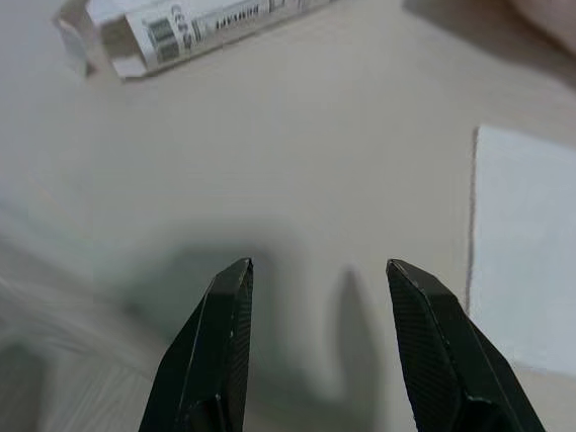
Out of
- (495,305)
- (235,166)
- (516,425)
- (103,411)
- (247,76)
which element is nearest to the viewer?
(516,425)

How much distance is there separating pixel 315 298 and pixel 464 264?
0.204 feet

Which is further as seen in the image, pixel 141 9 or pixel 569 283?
pixel 141 9

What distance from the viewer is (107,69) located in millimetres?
214

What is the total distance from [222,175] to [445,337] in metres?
0.128

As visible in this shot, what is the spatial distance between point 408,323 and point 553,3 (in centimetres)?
17.7

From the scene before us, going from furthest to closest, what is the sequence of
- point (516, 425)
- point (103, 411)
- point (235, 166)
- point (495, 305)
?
point (103, 411) → point (235, 166) → point (495, 305) → point (516, 425)

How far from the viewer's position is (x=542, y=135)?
7.85 inches

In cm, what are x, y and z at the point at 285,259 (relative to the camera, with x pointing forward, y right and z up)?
(16.4, -0.1, -1.7)

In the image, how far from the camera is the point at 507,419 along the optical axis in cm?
6.3

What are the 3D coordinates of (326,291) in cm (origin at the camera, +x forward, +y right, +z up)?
(15.9, 1.5, -2.9)

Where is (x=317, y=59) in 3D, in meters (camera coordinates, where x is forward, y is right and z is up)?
(0.216, 0.015, 0.082)

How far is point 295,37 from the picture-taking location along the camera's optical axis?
8.76 inches

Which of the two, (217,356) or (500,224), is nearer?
(217,356)

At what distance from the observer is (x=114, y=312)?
17.1 cm

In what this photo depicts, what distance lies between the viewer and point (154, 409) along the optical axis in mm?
65

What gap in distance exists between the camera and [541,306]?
6.23 inches

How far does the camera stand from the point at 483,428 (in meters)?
0.067

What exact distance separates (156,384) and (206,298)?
2.0 centimetres

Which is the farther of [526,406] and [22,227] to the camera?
[22,227]

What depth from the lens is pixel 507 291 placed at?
0.160 meters

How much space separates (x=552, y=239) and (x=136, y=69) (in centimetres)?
20.9

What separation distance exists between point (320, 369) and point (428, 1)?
21.2 cm
